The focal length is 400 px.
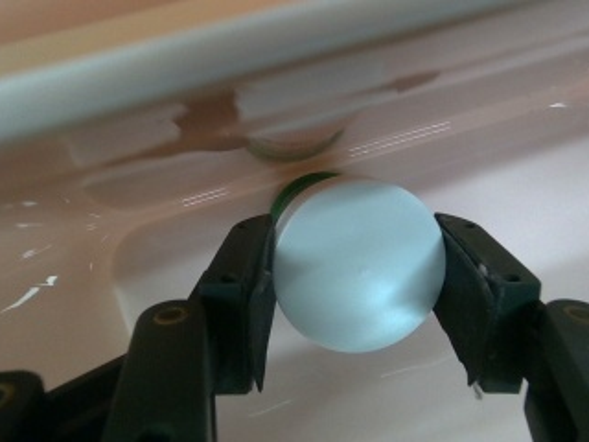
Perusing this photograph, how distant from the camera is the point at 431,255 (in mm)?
85

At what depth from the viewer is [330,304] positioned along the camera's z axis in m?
0.084

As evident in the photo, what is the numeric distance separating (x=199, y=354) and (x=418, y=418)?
0.129m

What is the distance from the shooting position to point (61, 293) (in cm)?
14.5

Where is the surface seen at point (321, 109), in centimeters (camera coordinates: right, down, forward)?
(0.9, -3.7, 13.1)

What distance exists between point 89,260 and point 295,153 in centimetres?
8.2

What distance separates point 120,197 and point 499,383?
12.5 centimetres

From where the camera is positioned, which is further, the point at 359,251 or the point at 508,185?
the point at 508,185

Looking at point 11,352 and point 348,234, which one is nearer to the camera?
point 348,234

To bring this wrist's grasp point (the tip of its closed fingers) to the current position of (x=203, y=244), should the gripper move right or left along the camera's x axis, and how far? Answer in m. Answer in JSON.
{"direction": "left", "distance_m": 0.048}

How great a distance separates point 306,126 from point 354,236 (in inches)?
2.33

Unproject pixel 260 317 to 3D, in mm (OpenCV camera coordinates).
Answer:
(-7, 19, 81)

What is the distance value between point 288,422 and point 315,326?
0.293 ft

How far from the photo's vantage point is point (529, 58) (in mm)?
135

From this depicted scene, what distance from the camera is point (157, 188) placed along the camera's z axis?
0.457 ft

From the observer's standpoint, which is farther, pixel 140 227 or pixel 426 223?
pixel 140 227

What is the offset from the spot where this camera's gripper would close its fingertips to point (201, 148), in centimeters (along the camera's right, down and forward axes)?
(-4.3, -3.0, 1.0)

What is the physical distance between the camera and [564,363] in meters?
0.057

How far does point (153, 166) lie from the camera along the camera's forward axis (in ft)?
0.425

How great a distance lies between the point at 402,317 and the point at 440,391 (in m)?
0.090

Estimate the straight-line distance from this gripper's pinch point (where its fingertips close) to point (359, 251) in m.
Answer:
0.030

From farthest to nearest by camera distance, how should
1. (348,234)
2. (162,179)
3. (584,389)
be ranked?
1. (162,179)
2. (348,234)
3. (584,389)

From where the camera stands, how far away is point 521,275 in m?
0.071

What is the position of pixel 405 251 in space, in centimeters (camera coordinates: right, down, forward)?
(2.4, 0.6, 8.4)

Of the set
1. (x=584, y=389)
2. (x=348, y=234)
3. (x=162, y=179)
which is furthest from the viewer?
(x=162, y=179)

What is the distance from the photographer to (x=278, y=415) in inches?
6.05

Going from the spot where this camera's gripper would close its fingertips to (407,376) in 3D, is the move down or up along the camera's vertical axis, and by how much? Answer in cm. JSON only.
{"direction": "down", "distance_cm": 5.3}
